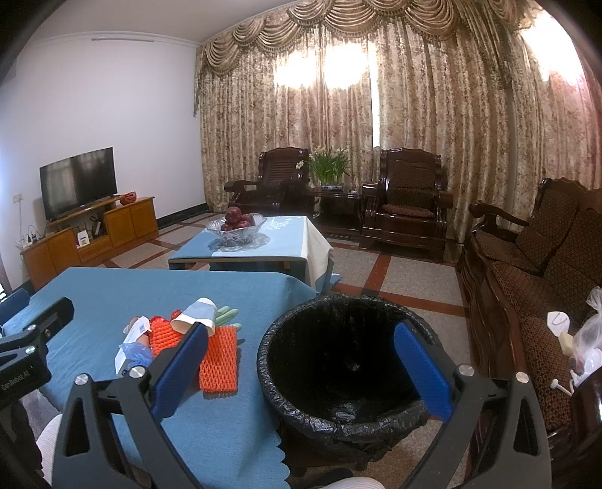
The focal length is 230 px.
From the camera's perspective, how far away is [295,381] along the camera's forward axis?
1.479 feet

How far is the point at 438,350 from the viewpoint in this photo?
80mm

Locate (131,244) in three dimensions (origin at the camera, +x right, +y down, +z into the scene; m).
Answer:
(-2.268, -0.162, 2.486)

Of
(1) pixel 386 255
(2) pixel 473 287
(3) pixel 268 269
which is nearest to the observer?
(3) pixel 268 269

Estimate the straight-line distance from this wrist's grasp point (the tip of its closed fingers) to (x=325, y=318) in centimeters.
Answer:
39.8

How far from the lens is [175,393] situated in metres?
0.069

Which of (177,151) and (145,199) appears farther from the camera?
(177,151)

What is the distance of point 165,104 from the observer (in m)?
2.711

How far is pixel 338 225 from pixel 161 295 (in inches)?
80.62

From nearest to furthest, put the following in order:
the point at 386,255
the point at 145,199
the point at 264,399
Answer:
the point at 264,399
the point at 386,255
the point at 145,199

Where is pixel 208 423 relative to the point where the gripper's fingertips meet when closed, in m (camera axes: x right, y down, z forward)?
(-0.142, 0.218, 0.133)

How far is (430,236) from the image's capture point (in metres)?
1.783

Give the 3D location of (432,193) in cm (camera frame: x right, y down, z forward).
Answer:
(138.4, -66.2, 209.1)

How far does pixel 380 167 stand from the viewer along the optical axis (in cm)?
235.7

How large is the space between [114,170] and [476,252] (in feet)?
12.720

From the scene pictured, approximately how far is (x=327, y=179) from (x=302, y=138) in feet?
3.093

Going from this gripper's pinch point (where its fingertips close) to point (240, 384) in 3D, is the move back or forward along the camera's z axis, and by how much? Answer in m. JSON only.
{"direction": "forward", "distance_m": 0.210}

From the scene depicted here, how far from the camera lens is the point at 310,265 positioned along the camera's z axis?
2.978 ft

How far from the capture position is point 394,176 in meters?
2.291

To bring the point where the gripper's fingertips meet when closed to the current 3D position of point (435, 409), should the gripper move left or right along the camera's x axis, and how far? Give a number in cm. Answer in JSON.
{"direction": "right", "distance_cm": 5.0}

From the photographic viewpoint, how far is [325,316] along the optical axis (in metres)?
0.509

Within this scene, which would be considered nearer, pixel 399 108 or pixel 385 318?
pixel 385 318

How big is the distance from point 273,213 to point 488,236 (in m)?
2.056

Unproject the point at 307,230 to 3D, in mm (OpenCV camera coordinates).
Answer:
(30, -128, 1121)

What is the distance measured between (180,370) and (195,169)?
440.0cm

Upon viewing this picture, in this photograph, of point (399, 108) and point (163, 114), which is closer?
point (399, 108)

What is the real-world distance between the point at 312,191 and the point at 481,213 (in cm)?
167.3
